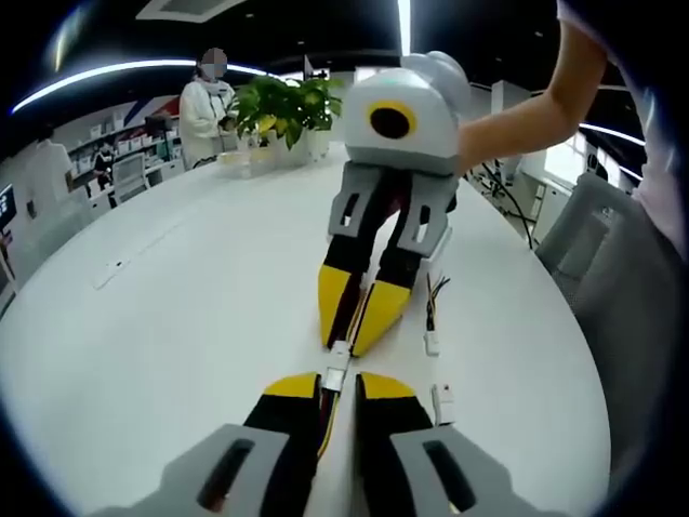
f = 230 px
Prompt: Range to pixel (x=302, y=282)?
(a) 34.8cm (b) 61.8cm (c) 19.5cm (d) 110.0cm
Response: c

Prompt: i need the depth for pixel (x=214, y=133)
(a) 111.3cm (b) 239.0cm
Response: a

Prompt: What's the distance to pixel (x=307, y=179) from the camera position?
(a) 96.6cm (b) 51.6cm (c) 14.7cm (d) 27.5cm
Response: b

